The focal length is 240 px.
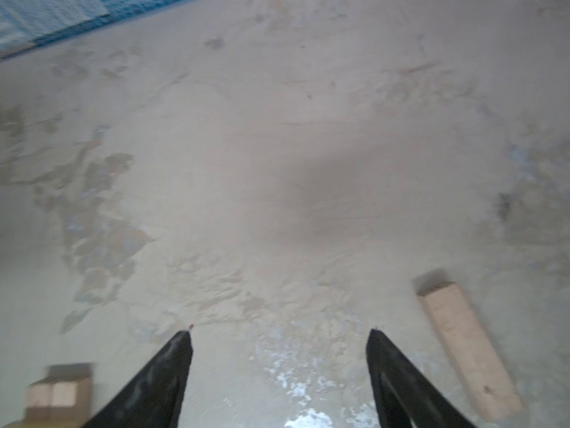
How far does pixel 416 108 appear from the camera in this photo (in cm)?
21.6

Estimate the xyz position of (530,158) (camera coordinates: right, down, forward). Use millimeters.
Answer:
(192, -41, 192)

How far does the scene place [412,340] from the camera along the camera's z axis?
0.180m

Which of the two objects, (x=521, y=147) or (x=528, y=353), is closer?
(x=528, y=353)

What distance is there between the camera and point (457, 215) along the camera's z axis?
192mm

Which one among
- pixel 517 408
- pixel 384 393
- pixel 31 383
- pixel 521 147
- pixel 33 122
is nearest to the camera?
pixel 384 393

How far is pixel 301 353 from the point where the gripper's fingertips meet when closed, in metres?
0.109

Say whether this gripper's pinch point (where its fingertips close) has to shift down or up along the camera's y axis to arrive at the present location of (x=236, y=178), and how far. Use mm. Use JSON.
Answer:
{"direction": "up", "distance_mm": 81}

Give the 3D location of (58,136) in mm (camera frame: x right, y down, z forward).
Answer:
(-269, -86, 278)

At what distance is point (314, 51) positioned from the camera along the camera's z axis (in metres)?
0.245

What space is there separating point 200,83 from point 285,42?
0.100m

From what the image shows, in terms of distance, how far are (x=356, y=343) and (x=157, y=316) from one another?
6.70 inches

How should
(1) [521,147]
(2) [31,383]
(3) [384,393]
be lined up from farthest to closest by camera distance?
(2) [31,383]
(1) [521,147]
(3) [384,393]

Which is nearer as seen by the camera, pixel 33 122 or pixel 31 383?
pixel 31 383

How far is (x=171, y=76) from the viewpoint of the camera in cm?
26.9

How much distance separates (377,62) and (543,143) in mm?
147

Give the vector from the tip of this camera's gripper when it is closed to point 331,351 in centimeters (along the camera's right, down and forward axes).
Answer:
(3.8, 4.9, 9.2)

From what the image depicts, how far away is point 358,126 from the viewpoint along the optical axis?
220 millimetres

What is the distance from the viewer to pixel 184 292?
0.214 metres

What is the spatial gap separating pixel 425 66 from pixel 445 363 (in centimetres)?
23.1

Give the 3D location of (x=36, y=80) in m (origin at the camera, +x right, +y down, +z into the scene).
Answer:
(-0.326, -0.165, 0.306)

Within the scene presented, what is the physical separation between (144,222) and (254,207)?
11.3cm

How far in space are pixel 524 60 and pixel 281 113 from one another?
212 mm

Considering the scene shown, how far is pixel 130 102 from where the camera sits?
0.271m

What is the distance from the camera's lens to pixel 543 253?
17.8cm

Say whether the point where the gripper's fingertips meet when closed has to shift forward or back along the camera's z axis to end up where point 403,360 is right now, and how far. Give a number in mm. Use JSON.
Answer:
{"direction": "back", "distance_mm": 17}
